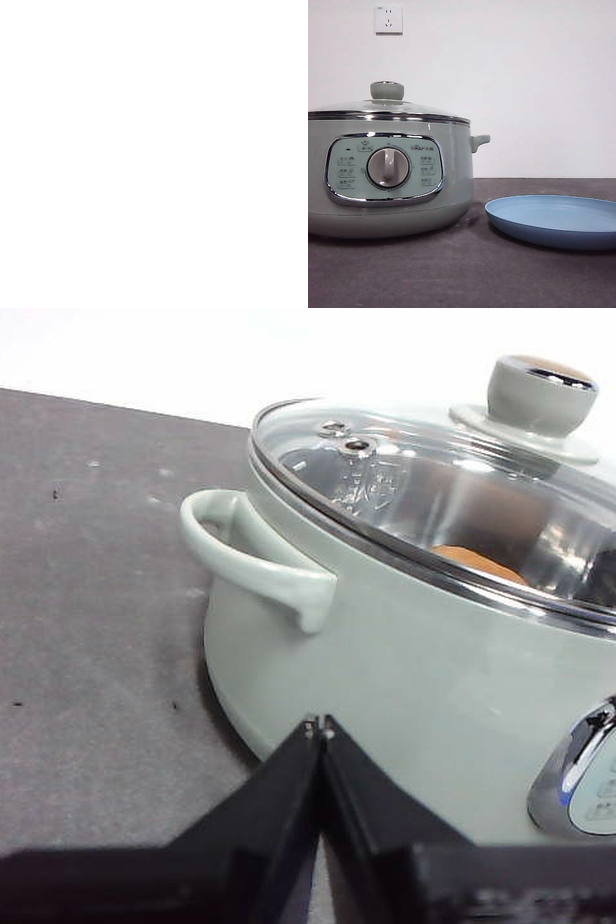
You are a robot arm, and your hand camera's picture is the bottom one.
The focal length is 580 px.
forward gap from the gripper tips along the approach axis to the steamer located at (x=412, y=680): 0.066 metres.
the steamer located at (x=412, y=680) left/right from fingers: Right: 0.032 metres.
